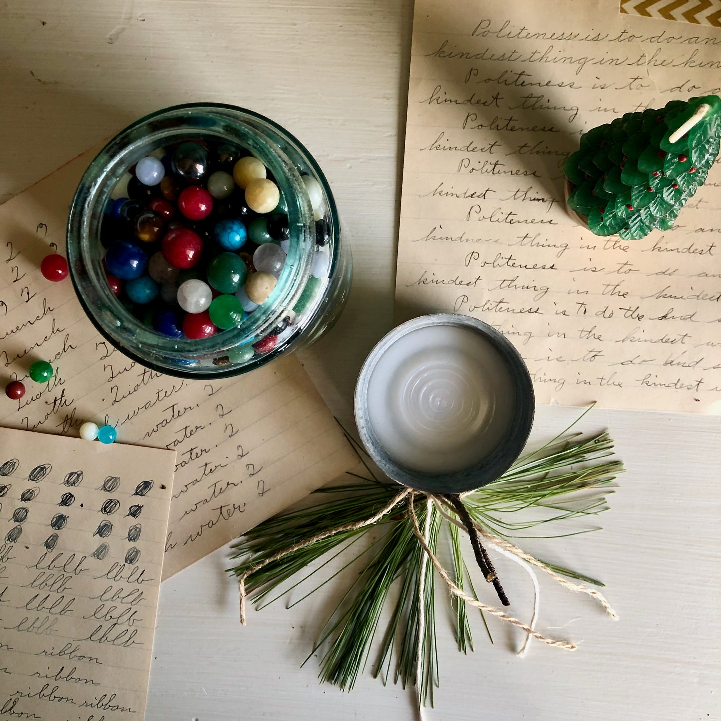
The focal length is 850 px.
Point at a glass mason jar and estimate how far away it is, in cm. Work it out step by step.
Pixel: (296, 276)
Endpoints: (87, 170), (337, 317)
Apparent size = √((337 - 87)² + (317 - 170)²) = 290 px
True size ≈ 10.0 cm
Distance from the camera = focal length × true size / apparent size = 850 × 10.0 / 290 = 29.3 cm
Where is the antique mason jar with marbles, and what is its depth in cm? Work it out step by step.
Pixel: (206, 241)
Endpoints: (81, 181), (343, 306)
Apparent size = √((343 - 81)² + (306 - 181)²) = 290 px
True size ≈ 9.9 cm
Distance from the camera = focal length × true size / apparent size = 850 × 9.9 / 290 = 29.0 cm
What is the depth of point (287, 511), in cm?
35.0
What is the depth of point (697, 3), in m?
0.33
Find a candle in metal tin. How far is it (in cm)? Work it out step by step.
Pixel: (444, 404)
Endpoints: (425, 491), (464, 317)
Apparent size = √((464 - 425)² + (491 - 317)²) = 178 px
True size ≈ 7.0 cm
Distance from the camera = focal length × true size / apparent size = 850 × 7.0 / 178 = 33.4 cm
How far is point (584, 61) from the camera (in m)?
0.34
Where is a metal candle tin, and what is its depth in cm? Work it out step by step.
Pixel: (510, 427)
Endpoints: (356, 420), (534, 398)
Apparent size = √((534 - 356)² + (420 - 398)²) = 179 px
True size ≈ 6.8 cm
Distance from the camera = focal length × true size / apparent size = 850 × 6.8 / 179 = 32.3 cm
